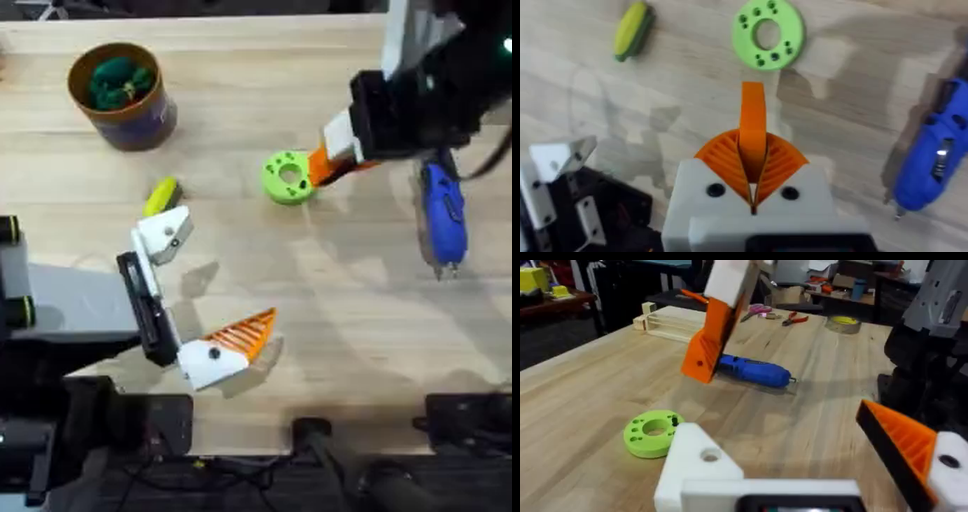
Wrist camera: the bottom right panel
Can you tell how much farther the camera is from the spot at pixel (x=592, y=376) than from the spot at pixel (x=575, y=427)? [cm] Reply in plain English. Compared with the spot at pixel (x=575, y=427), the spot at pixel (x=592, y=376) is farther from the lens by 12.6 centimetres.
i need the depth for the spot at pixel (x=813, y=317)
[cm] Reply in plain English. As far as I can tell, the spot at pixel (x=813, y=317) is 90.3 centimetres from the camera.
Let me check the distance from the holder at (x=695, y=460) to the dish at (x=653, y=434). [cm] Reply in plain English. The 3D distance between the holder at (x=695, y=460) and the dish at (x=653, y=434) comes to 28.4 centimetres.
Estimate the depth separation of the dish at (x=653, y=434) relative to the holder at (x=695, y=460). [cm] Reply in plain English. How much farther the dish at (x=653, y=434) is than the holder at (x=695, y=460) from the camera: 25.9 centimetres.
